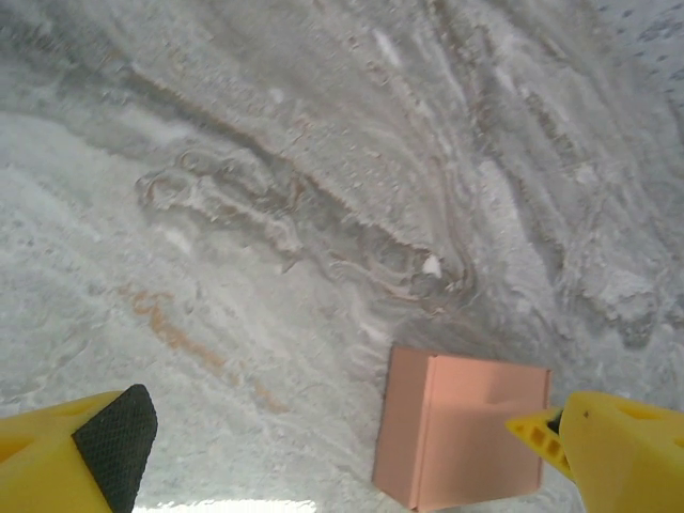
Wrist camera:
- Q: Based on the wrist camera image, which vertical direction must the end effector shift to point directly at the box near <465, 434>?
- down
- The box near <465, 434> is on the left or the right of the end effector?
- right
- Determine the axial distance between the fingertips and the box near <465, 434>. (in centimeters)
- approx. 15.1 cm
